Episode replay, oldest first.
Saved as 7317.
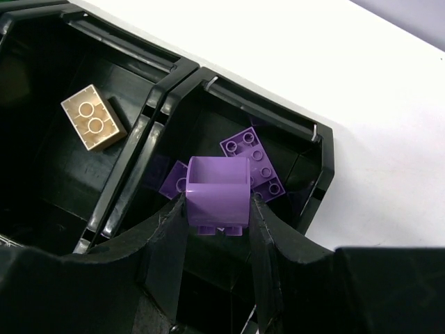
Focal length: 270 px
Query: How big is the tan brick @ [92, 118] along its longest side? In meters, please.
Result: approx. 0.051m
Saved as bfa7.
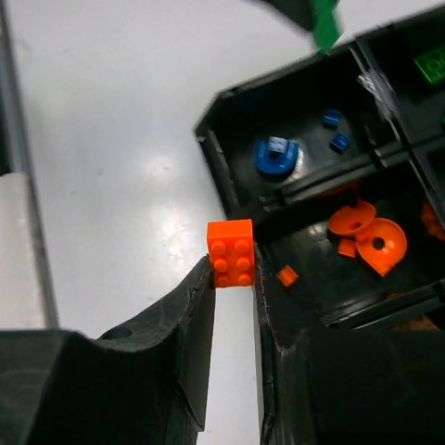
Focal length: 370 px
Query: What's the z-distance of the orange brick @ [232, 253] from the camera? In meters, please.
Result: approx. 0.139m
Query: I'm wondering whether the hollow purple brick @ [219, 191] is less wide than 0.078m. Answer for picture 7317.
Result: yes
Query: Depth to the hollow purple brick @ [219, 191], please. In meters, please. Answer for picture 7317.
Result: approx. 0.135m
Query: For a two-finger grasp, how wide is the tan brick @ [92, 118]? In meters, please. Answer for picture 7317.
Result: approx. 0.035m
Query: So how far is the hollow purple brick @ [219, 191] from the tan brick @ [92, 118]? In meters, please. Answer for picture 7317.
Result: approx. 0.153m
